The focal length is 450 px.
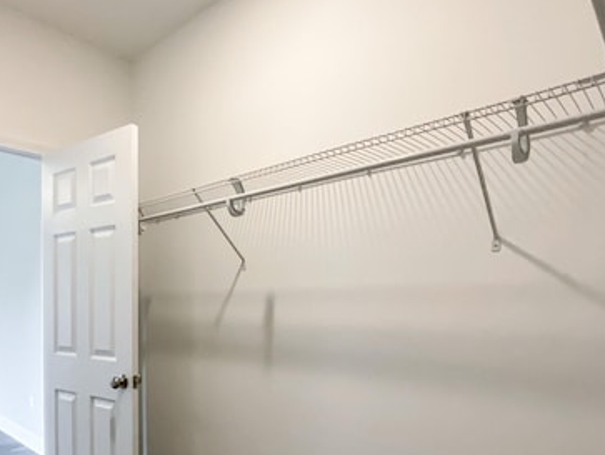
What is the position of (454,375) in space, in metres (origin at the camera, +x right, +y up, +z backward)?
(0.50, -0.51, -1.55)

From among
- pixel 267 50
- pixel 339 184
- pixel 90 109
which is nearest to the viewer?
pixel 339 184

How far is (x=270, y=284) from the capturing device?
6.71ft

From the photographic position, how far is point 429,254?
165 cm

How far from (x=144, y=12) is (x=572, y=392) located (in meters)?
2.56

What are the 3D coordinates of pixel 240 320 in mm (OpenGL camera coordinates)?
(-307, -461, -2141)

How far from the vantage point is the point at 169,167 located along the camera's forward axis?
2.62 metres

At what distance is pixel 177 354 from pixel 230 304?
52 centimetres

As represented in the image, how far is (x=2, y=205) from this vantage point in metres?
4.32

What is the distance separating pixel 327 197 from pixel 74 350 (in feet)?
4.90

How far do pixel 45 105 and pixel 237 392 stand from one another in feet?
6.22

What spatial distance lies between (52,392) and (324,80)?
209 cm

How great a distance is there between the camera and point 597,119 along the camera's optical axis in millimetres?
1294

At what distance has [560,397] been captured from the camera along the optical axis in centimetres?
138

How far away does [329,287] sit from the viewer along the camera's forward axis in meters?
1.86

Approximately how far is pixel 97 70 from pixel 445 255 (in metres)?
2.31

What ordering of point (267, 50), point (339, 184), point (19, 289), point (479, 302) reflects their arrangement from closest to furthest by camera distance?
point (479, 302), point (339, 184), point (267, 50), point (19, 289)

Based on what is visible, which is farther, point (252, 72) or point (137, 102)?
point (137, 102)

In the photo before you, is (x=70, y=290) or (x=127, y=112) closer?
(x=70, y=290)

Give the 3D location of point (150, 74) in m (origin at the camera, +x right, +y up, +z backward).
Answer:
(-0.95, 0.93, -2.81)

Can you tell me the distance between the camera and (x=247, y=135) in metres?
2.25

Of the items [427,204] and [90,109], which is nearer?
[427,204]

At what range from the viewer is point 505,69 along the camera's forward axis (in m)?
1.60
